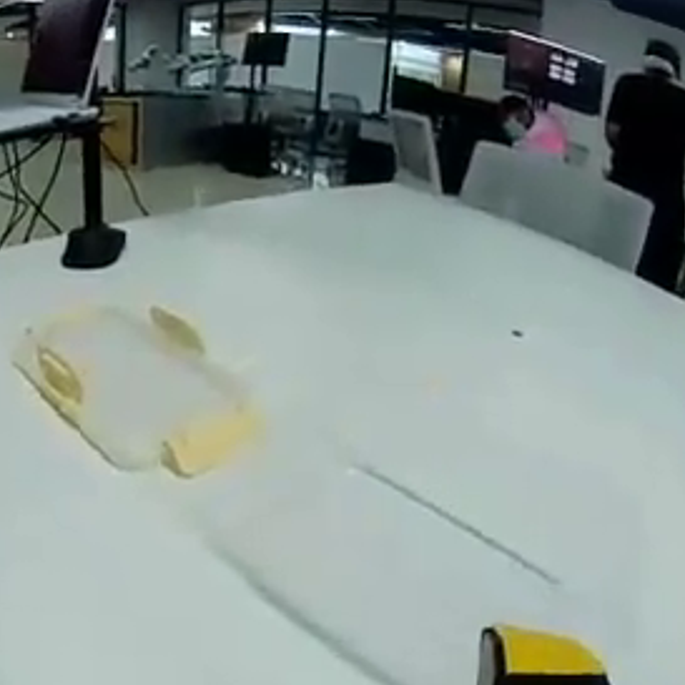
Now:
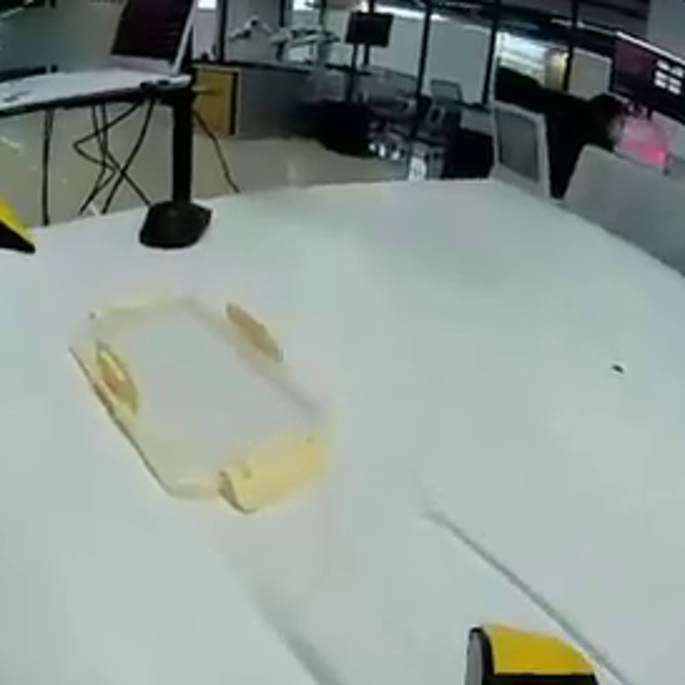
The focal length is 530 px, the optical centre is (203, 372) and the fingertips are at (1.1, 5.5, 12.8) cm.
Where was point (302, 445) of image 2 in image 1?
[232, 416]
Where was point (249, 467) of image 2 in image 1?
[187, 439]
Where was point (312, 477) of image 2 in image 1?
[245, 443]
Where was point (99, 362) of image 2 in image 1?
[41, 365]
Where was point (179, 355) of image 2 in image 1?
[112, 353]
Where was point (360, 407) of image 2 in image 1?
[281, 384]
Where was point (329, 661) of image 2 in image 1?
[282, 590]
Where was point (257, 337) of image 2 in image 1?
[180, 333]
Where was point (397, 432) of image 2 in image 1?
[318, 402]
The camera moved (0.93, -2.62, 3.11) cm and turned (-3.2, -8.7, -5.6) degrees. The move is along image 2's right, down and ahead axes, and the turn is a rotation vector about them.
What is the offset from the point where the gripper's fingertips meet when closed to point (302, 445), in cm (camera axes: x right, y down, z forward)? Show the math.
In image 1: (232, 416)
Lens distortion: small
With the camera's turn undone = (232, 416) rotated by (3.2, 8.7, 5.6) degrees = (311, 394)
Shift in y = 394 - 445 = -51 px
Pixels from centre = 394 - 372 = 22 px
Depth = (focal length * move down - pixels from centre * move ahead) / shift = (530 * (-2.62) - 22 * 3.11) / (-51) = (-1388.6 - 68.42) / (-51) = -1457.02 / (-51) = 28.6 cm
Right of the camera = (x - centre x) * depth / focal length = (302 - 203) * 28.6 / 530 = 5.3 cm
Down from the camera = (y - centre y) * depth / focal length = (445 - 372) * 28.6 / 530 = 3.9 cm
Offset = (right, down, depth) - fingertips = (5.3, 3.9, 28.6) - (1.1, 5.5, 12.8) = (4.2, -1.6, 15.8) cm
Is that point where the fingertips would close? no
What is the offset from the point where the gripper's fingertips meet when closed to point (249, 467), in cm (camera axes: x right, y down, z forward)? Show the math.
In image 1: (187, 439)
Lens distortion: small
With the camera's turn undone = (187, 439) rotated by (3.2, 8.7, 5.6) degrees = (263, 411)
Shift in y = 411 - 467 = -56 px
Pixels from centre = 411 - 372 = 39 px
Depth = (focal length * move down - pixels from centre * move ahead) / shift = (530 * (-2.62) - 39 * 3.11) / (-56) = (-1388.6 - 121.29) / (-56) = -1509.89 / (-56) = 27.0 cm
Right of the camera = (x - centre x) * depth / focal length = (249 - 203) * 27.0 / 530 = 2.3 cm
Down from the camera = (y - centre y) * depth / focal length = (467 - 372) * 27.0 / 530 = 4.8 cm
Offset = (right, down, depth) - fingertips = (2.3, 4.8, 27.0) - (1.1, 5.5, 12.8) = (1.2, -0.7, 14.2) cm
Is that point where the fingertips would close? no
